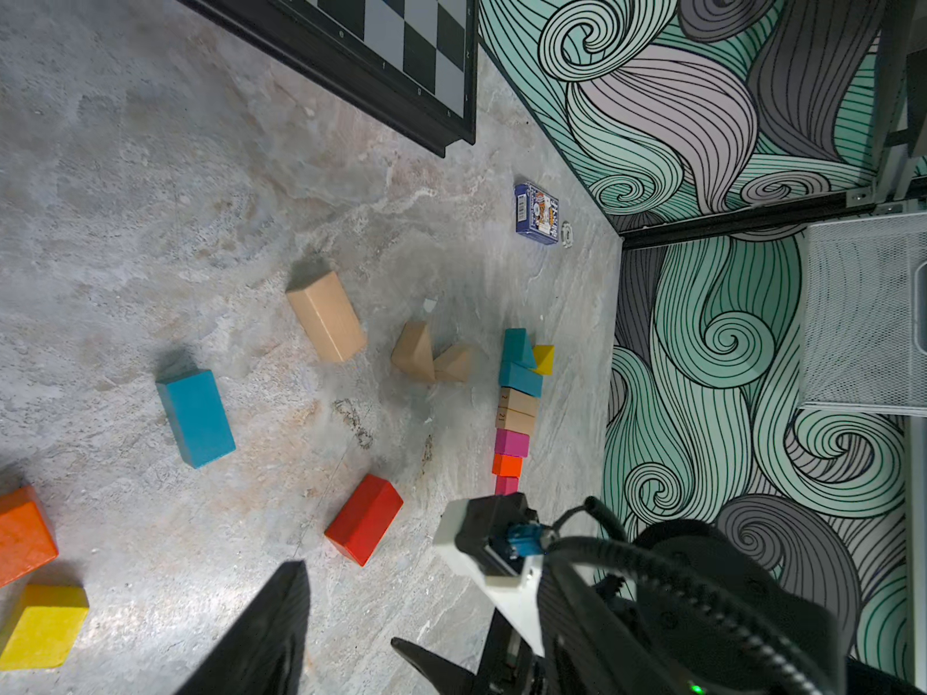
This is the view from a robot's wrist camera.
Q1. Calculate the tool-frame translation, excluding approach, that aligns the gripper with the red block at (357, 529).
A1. To center the red block at (357, 529) on the tool axis, the gripper moves 51 mm left and 166 mm down.

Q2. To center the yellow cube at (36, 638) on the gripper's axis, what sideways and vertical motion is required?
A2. The in-plane displacement from the gripper axis to the yellow cube at (36, 638) amounts to 178 mm left and 103 mm down.

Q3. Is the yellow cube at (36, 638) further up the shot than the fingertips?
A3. No.

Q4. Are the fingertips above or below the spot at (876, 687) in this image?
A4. The fingertips appear above the spot at (876, 687) in the image.

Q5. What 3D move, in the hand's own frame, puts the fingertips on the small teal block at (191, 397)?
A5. Move 133 mm left, 34 mm down and 128 mm forward.

